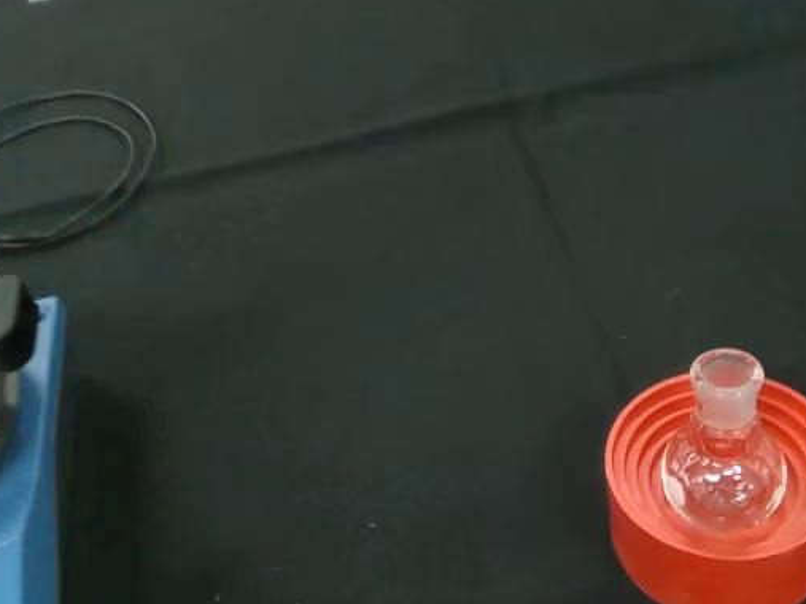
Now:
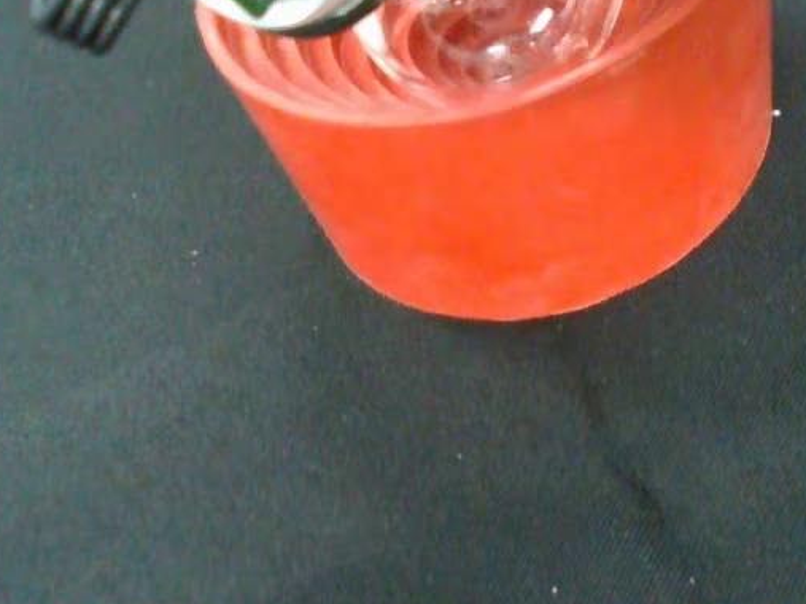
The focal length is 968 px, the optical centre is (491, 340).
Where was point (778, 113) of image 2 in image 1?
out of view
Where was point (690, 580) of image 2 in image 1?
out of view
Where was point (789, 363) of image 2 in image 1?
out of view
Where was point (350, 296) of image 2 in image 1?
[628, 590]
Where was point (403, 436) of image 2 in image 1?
out of view
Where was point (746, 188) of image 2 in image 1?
out of view
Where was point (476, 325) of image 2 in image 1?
out of view
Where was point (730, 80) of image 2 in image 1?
out of view
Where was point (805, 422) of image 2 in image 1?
out of view
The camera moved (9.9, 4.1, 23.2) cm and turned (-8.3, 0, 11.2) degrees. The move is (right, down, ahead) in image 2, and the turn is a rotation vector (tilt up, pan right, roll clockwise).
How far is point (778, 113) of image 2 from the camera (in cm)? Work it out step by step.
Same point in image 1: out of view, so can't triangulate
Estimated depth ≈ 18.6 cm
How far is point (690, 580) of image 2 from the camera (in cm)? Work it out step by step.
Same point in image 1: out of view, so can't triangulate
Estimated depth ≈ 14.5 cm
